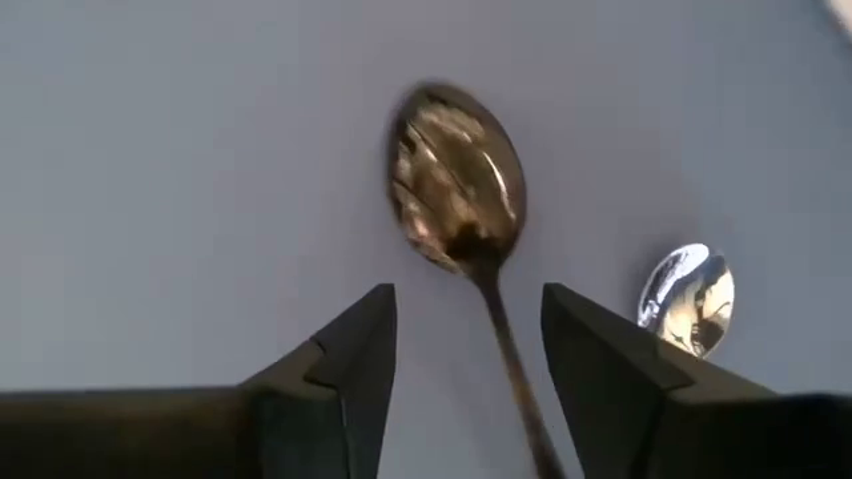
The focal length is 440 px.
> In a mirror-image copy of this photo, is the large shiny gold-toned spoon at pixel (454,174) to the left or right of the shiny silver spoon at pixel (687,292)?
right
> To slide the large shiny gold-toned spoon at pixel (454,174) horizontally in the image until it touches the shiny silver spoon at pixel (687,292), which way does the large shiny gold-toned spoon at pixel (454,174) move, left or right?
right
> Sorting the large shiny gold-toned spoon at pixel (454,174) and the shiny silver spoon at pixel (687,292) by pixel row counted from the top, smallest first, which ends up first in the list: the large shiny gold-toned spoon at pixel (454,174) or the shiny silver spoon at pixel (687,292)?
the large shiny gold-toned spoon
